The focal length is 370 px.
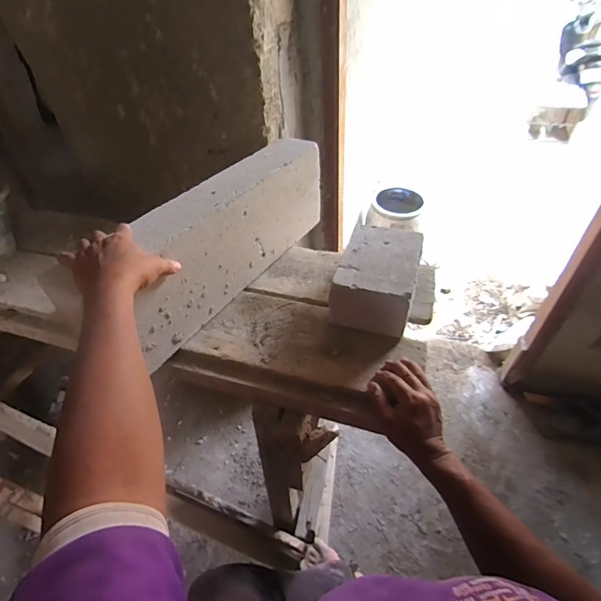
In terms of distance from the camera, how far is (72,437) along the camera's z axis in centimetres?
30.0

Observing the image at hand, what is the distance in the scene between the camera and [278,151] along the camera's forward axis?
2.502ft

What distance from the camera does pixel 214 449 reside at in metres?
1.567

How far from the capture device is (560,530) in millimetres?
1161

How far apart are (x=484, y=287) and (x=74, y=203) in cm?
211.9

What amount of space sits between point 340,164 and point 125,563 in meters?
1.241

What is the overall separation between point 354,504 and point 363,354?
3.286 ft

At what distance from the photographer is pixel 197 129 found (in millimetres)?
956

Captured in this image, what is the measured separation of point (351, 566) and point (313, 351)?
2.302 feet

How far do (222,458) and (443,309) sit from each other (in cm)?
135.9

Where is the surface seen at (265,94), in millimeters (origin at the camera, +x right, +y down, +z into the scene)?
(-82, -491, 875)

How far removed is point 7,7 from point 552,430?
208.2 centimetres

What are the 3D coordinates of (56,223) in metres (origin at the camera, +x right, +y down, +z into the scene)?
(-0.635, -0.199, 0.953)

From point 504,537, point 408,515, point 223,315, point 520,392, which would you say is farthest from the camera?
point 520,392

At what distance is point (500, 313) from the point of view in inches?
74.90

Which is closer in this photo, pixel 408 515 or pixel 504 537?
pixel 504 537

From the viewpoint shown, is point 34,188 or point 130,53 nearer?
point 130,53

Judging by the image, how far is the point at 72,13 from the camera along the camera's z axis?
0.823 metres

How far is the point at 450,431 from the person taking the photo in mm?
1474

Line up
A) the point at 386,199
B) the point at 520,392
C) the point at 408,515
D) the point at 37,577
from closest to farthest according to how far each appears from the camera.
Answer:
the point at 37,577
the point at 408,515
the point at 520,392
the point at 386,199

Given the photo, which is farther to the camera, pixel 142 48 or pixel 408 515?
pixel 408 515

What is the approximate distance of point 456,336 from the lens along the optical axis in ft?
6.182

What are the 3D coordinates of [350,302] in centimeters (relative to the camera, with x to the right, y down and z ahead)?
(8.3, 0.3, 61.6)
